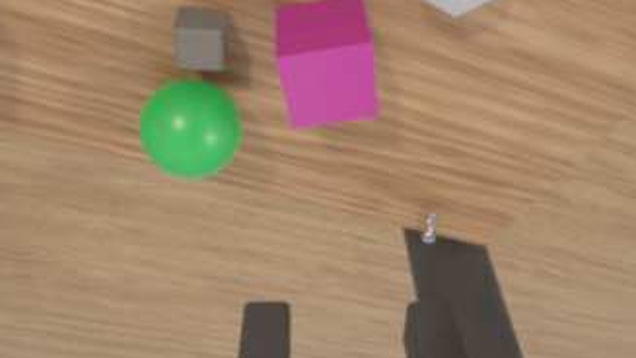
Prompt: Figure out whether the spot at pixel (524, 113) or the ball at (189, 129) is nearer the camera.
Response: Between the ball at (189, 129) and the spot at pixel (524, 113), the one that comes first in depth is the ball at (189, 129).

Prompt: Figure out whether the spot at pixel (238, 333) or the bolt at (430, 226) is nearer the camera.
Response: Between the bolt at (430, 226) and the spot at pixel (238, 333), the one that comes first in depth is the bolt at (430, 226).

Prompt: Figure out whether the block at (199, 37) or the spot at pixel (102, 168) is nearer the camera.
Response: Between the spot at pixel (102, 168) and the block at (199, 37), the one that comes first in depth is the block at (199, 37).

Prompt: Figure out whether the spot at pixel (603, 337) or the cube at (325, 61) is nearer the camera.
Response: Between the cube at (325, 61) and the spot at pixel (603, 337), the one that comes first in depth is the cube at (325, 61).

Prompt: Figure out whether the spot at pixel (284, 214) or the spot at pixel (35, 154) is nearer the camera.
Response: Between the spot at pixel (35, 154) and the spot at pixel (284, 214), the one that comes first in depth is the spot at pixel (35, 154).

